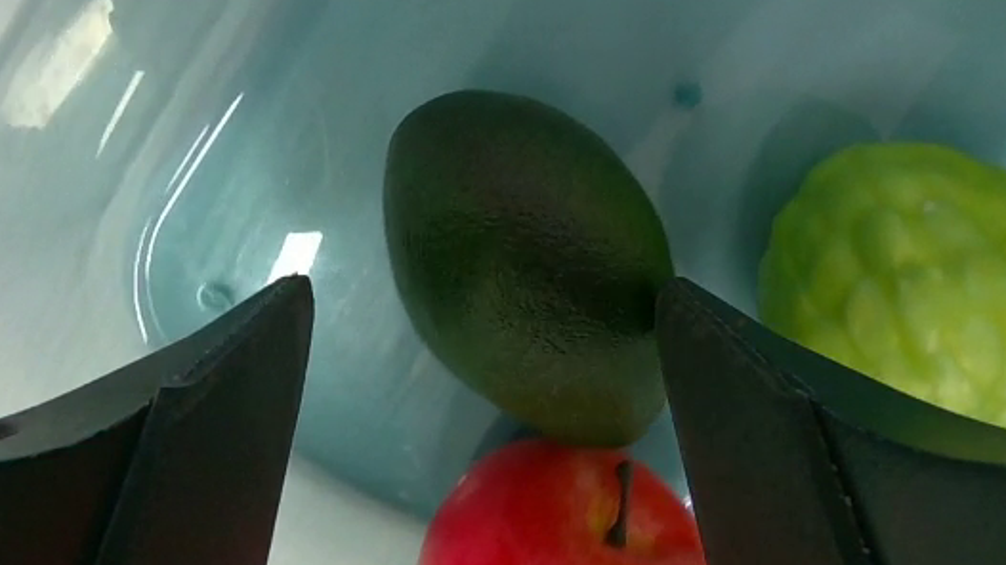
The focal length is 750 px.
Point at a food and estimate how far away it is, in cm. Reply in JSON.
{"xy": [529, 256], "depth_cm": 14.4}
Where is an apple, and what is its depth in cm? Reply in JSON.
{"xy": [560, 543], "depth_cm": 16.6}
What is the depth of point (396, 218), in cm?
15.5
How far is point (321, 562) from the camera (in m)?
0.23
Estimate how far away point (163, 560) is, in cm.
8.1
